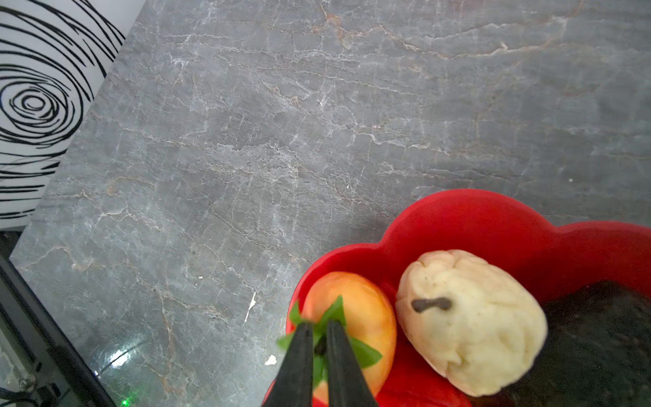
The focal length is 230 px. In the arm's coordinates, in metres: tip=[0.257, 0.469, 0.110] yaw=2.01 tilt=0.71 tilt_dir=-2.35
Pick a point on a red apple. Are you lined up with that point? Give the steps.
Red apple: at (366, 316)
Spot straight below the gripper: (323, 322)
Offset right in the image ≈ 0.019 m
Offset up in the image ≈ 0.003 m
Image right, in the arm's axes = (cos(yaw), sin(yaw)) = (cos(2.01), sin(2.01)) = (-0.425, 0.905)
Image up, in the arm's axes = (-sin(yaw), cos(yaw)) = (-0.905, -0.425)
Move = offset right × image right + offset up × image up = 0.019 × (-0.425, 0.905) + 0.003 × (-0.905, -0.425) = (-0.011, 0.016) m
Target = tip + move = (0.257, 0.469) + (-0.011, 0.016) = (0.246, 0.485) m
Distance to move = √((-0.011)² + 0.016²) = 0.019 m
Lined up (within 0.02 m)? 0.019 < 0.02, so yes
